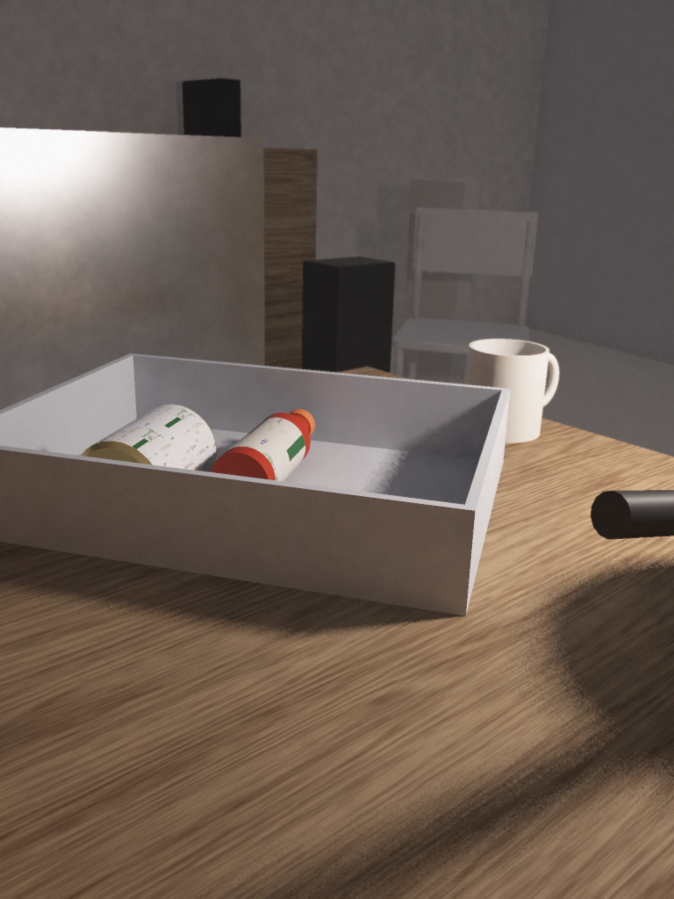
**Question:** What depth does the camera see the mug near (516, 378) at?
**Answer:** The depth is 33.4 inches.

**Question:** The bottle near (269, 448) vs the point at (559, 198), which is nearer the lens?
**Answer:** I'd say the bottle near (269, 448).

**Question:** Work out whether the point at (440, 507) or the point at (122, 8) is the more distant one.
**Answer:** The more distant is the point at (122, 8).

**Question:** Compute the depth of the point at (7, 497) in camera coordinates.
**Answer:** Roughly 24.0 inches from the viewpoint.

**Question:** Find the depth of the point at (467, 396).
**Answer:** 31.3 inches, roughly.

